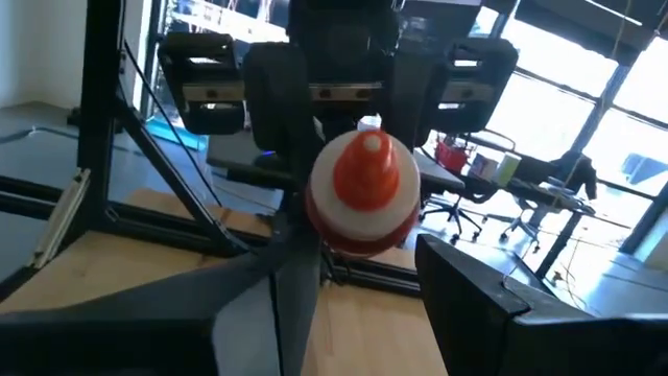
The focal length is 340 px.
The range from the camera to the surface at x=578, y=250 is 393.1 centimetres.
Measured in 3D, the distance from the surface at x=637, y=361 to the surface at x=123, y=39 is 59.3 centimetres.
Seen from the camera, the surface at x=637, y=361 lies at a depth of 3.7 centimetres.
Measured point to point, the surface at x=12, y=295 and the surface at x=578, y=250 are 479.3 centimetres apart.
